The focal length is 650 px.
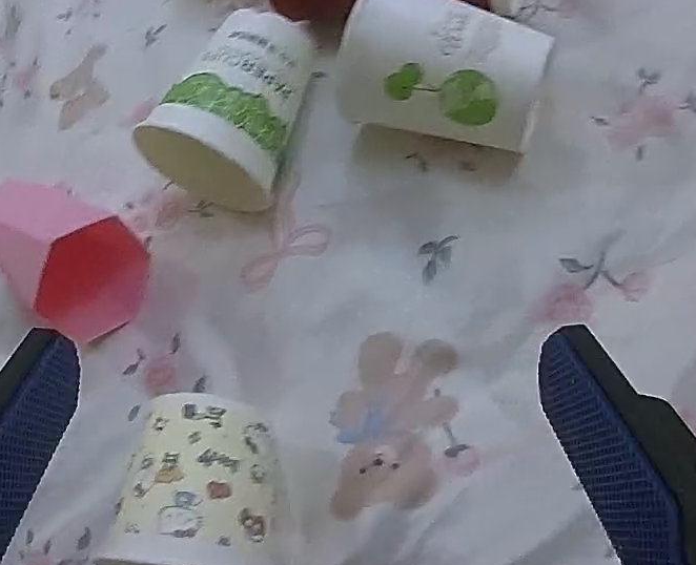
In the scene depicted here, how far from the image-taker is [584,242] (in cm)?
25.5

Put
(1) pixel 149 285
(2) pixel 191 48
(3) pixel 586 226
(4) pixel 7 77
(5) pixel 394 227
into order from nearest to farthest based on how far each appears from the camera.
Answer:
(3) pixel 586 226
(5) pixel 394 227
(1) pixel 149 285
(2) pixel 191 48
(4) pixel 7 77

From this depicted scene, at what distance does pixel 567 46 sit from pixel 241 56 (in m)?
0.156

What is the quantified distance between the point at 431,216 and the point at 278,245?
0.073 m

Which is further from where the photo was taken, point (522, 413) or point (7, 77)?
point (7, 77)

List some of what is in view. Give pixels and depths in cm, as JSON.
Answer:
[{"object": "green-banded cup", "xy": [228, 113], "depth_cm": 27.2}, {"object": "cartoon-print paper cup", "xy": [200, 495], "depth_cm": 21.5}]

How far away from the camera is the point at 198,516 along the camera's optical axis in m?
0.209

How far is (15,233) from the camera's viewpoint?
0.953 ft

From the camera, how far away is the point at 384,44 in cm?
25.1

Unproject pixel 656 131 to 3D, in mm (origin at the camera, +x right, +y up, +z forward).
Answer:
(134, 60, 252)

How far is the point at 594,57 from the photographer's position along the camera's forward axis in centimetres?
27.4

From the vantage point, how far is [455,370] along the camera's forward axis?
257mm

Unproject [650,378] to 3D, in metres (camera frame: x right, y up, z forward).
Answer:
(0.112, -0.040, 0.222)

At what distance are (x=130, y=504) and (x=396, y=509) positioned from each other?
3.83 inches

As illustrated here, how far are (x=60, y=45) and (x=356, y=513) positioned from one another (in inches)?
15.34

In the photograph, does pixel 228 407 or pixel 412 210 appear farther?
pixel 412 210

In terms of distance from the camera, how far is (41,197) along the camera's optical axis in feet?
1.002

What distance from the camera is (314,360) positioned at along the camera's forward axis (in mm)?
278
